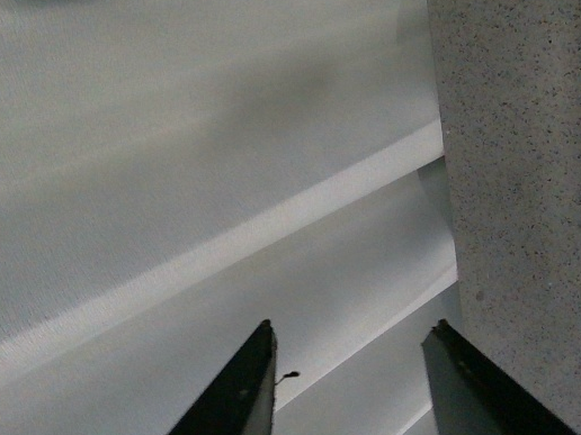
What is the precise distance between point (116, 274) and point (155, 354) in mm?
77

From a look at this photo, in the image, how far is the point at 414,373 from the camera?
476 mm

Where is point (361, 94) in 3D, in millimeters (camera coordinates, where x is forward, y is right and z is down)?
(355, 56, -96)

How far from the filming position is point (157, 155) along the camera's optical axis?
0.948ft

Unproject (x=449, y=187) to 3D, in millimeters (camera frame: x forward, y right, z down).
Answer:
(419, 150, -28)

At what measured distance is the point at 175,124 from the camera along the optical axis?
0.293 m

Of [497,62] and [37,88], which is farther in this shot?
[497,62]

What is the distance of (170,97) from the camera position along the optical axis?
288mm

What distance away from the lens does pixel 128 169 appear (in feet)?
0.923

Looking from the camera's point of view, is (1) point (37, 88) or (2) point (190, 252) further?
(2) point (190, 252)

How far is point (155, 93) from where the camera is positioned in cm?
28.2

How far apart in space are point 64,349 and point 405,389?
0.344 m

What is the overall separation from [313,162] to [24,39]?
188 mm

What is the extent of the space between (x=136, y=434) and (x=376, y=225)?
25.3cm

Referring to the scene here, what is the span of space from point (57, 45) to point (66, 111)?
0.116ft

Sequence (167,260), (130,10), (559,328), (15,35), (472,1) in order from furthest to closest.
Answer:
1. (559,328)
2. (472,1)
3. (167,260)
4. (130,10)
5. (15,35)

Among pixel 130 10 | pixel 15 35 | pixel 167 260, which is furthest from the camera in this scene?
pixel 167 260

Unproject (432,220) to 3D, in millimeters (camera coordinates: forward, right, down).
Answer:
(439, 141, 4)

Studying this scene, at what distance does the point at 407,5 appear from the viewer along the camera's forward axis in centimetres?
36.1

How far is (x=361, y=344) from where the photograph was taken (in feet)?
1.320

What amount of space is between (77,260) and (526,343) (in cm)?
38.9

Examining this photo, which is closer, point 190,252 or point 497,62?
point 190,252

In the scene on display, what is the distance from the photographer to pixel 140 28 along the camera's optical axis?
0.859 feet
